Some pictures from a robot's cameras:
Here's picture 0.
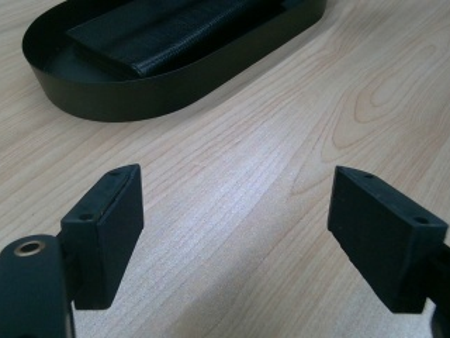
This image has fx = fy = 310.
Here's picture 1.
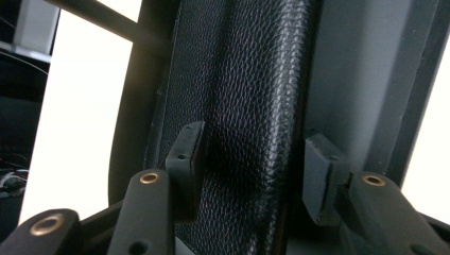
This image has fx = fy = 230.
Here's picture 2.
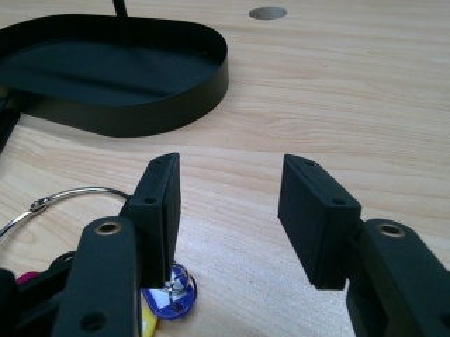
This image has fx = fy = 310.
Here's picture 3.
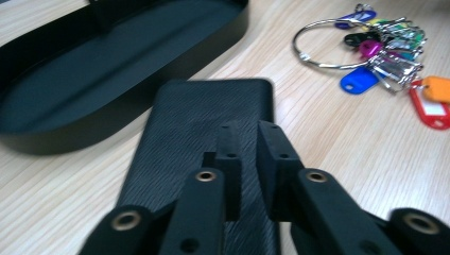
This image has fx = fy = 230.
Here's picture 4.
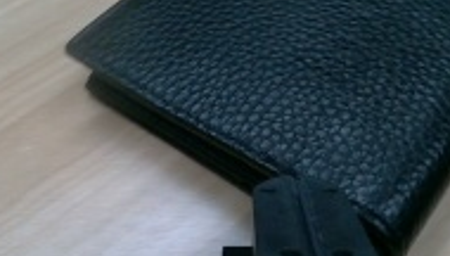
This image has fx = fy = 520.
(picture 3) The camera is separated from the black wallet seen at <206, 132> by 6in.
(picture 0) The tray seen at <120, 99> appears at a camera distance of 7in.
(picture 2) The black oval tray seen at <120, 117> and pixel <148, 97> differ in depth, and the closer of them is the black oval tray seen at <120, 117>.
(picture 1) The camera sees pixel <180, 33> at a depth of 6in.
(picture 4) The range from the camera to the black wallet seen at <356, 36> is 5in.
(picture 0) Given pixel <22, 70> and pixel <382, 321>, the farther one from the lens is pixel <22, 70>.
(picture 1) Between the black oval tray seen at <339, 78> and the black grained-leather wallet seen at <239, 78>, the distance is 2in.
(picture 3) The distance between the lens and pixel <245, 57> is 9in.
